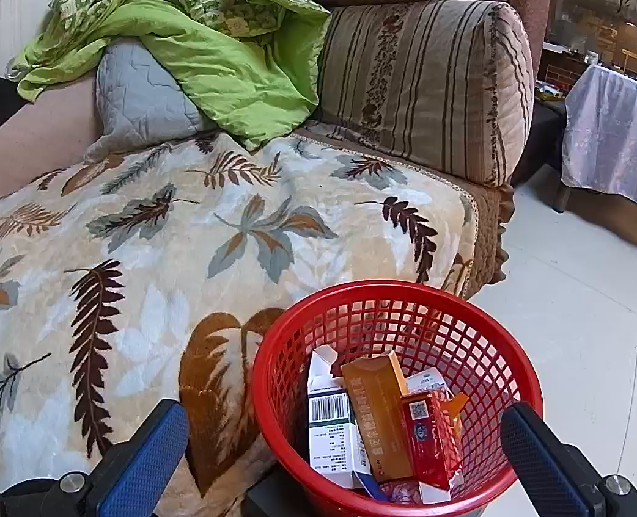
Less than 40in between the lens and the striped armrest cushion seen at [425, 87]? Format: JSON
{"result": true}
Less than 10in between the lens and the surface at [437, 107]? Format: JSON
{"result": false}
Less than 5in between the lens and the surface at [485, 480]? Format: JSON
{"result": false}
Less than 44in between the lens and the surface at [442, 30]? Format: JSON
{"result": true}
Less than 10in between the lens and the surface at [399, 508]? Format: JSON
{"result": true}
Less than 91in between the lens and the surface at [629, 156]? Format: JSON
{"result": true}
